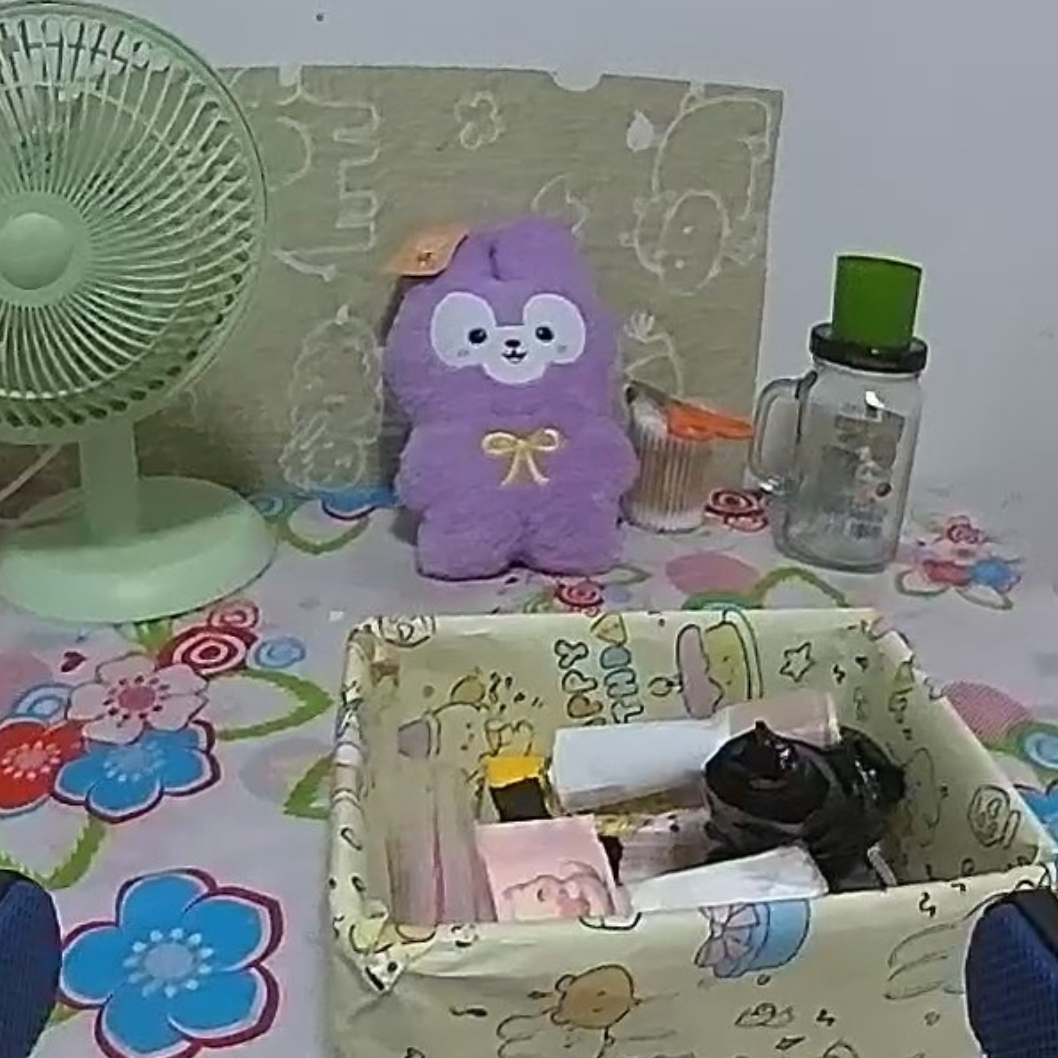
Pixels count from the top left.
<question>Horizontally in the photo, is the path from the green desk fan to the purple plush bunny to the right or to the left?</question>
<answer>right</answer>
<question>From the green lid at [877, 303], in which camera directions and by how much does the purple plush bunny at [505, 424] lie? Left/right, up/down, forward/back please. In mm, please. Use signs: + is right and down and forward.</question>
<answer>[-215, 72, 19]</answer>
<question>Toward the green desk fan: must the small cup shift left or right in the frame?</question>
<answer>left</answer>
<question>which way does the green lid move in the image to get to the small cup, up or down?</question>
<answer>down</answer>
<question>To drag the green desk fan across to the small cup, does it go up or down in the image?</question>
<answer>down</answer>
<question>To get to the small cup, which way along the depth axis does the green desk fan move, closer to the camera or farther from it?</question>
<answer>farther</answer>
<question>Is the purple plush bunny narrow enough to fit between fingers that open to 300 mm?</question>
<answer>yes</answer>
